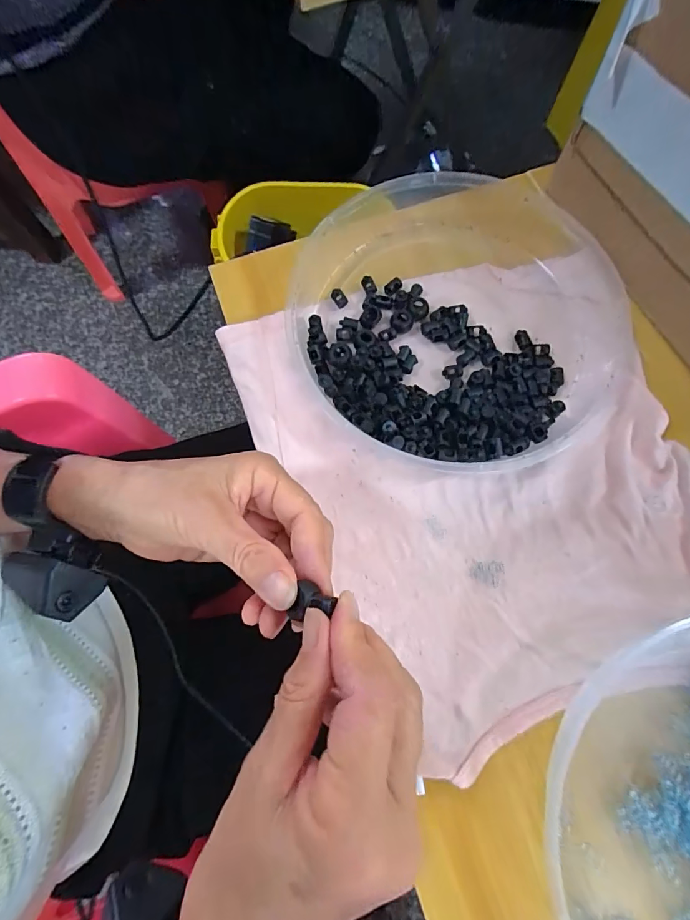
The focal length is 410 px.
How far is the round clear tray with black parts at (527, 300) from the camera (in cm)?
31.1
